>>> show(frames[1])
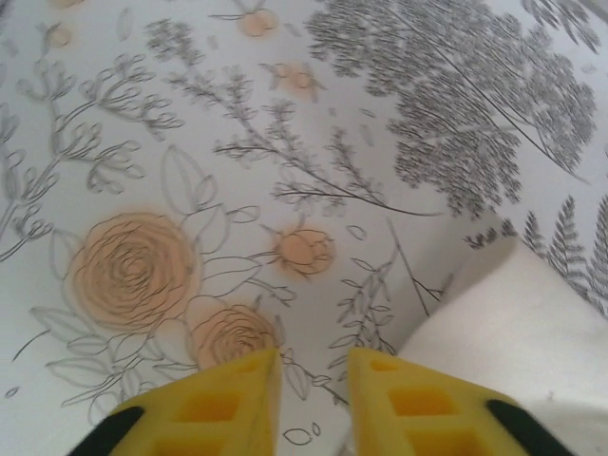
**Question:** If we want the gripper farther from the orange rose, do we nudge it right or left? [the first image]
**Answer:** right

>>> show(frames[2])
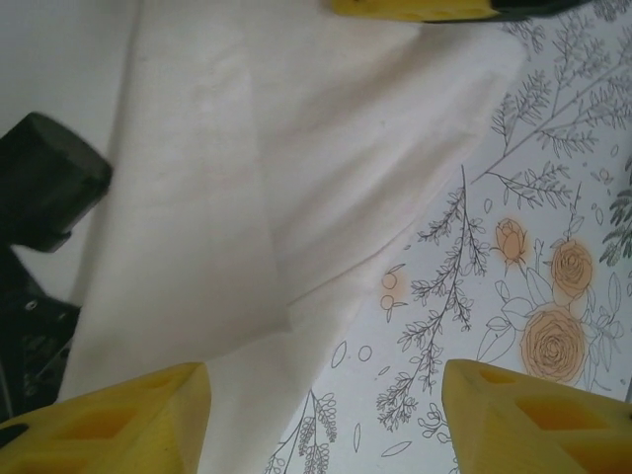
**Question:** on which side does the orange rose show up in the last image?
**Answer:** right

